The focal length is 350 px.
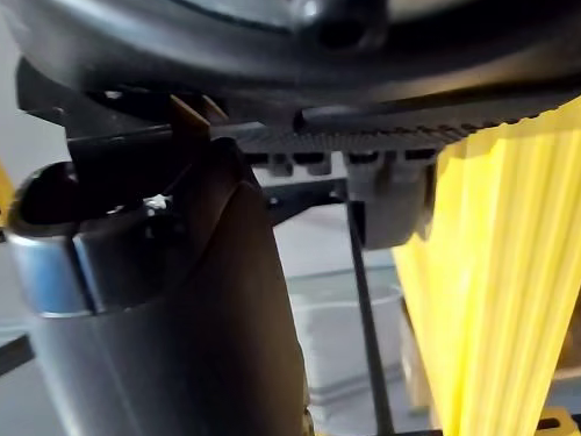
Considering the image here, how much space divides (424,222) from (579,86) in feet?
0.527

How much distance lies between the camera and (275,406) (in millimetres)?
77

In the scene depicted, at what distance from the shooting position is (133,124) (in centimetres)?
6.4

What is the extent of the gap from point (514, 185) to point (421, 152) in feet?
0.122

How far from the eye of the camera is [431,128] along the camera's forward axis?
75 mm

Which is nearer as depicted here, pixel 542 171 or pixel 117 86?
pixel 117 86

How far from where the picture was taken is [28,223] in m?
0.052

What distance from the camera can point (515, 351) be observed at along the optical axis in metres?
0.167

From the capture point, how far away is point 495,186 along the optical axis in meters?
0.115

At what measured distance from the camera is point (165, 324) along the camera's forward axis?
5.4 cm

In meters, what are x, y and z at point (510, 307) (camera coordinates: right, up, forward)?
(0.093, -0.038, 0.148)

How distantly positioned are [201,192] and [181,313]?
1.9 cm

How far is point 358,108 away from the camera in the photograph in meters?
0.068

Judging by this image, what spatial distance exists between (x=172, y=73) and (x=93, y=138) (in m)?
0.020

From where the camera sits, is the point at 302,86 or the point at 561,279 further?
the point at 561,279

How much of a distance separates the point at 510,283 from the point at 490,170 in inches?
2.03

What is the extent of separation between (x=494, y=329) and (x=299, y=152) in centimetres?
12.8

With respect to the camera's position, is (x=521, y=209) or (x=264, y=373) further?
(x=521, y=209)

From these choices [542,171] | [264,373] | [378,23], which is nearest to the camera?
[378,23]

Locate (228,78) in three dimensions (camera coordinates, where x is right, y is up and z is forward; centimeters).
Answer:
(-1.0, 2.2, 5.6)

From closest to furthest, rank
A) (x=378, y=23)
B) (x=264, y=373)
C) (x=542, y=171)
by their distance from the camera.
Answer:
1. (x=378, y=23)
2. (x=264, y=373)
3. (x=542, y=171)

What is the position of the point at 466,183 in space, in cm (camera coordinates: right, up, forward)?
(7.2, 1.4, 14.1)

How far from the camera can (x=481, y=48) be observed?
50mm
